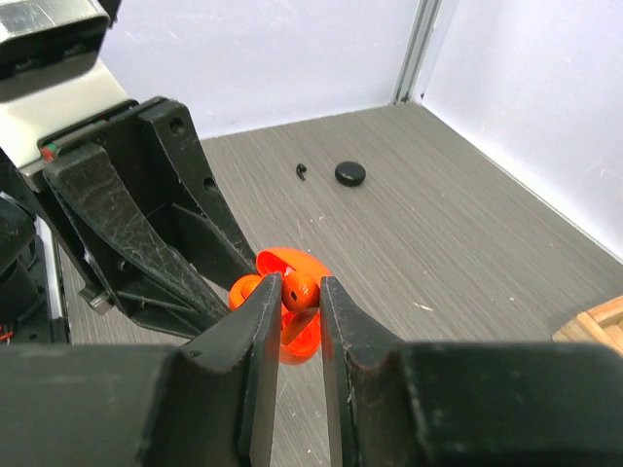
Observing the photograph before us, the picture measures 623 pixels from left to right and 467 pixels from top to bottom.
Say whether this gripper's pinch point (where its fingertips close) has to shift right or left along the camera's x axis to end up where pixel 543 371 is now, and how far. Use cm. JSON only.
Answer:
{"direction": "right", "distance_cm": 2.2}

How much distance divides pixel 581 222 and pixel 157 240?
2.191 feet

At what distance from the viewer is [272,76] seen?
2.295ft

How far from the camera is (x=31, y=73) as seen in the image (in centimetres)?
13.8

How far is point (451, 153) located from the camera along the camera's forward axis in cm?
70.2

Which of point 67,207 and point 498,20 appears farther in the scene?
point 498,20

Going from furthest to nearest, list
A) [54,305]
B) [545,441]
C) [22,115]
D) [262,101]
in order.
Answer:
1. [262,101]
2. [54,305]
3. [22,115]
4. [545,441]

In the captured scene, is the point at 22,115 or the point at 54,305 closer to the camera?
the point at 22,115

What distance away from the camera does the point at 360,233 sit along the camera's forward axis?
0.537m

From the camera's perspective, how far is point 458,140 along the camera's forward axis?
0.735 m

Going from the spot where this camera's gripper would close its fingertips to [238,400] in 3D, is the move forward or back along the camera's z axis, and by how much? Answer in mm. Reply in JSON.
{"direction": "back", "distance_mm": 101}

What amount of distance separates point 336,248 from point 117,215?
37.4 cm

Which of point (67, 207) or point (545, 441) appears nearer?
point (545, 441)

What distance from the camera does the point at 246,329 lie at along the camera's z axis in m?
0.090

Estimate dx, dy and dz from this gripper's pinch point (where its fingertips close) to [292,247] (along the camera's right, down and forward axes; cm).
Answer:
(-1.6, -0.5, 35.5)

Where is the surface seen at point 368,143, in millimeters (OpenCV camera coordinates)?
(113, -171, 694)

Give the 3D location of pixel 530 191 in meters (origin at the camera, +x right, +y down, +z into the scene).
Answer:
(0.382, -0.080, 0.648)

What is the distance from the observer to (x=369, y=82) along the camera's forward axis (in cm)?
81.3

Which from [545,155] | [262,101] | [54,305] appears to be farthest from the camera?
[262,101]

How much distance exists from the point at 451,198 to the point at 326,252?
0.802ft

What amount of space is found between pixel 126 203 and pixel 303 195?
427 mm

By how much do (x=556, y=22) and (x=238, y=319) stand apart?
0.704 meters

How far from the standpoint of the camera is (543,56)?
23.47 inches

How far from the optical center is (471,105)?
735 mm

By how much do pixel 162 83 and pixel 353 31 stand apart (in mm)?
363

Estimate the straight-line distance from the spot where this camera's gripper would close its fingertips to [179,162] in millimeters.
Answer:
84

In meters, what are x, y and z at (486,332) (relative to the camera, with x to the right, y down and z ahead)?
(0.212, 0.111, 0.447)
